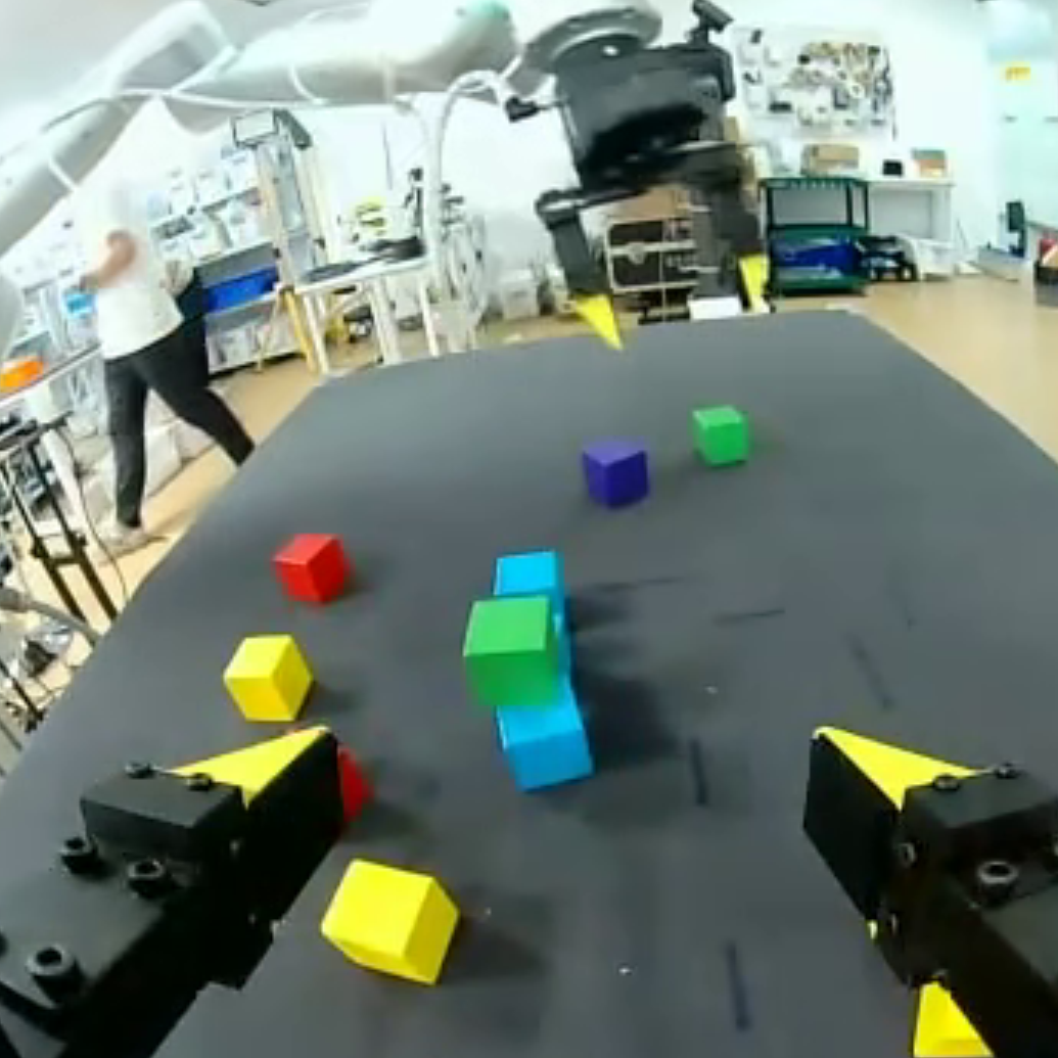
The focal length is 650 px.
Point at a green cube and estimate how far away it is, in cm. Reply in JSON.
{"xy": [510, 633], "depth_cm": 22.9}
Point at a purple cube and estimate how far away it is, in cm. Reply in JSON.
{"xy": [614, 464], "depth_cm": 40.0}
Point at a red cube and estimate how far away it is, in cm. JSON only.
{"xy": [314, 571], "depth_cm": 35.0}
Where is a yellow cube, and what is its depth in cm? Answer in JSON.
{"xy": [387, 918], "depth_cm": 16.1}
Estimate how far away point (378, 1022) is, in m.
0.152
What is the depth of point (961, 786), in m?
0.069
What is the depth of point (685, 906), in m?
0.184
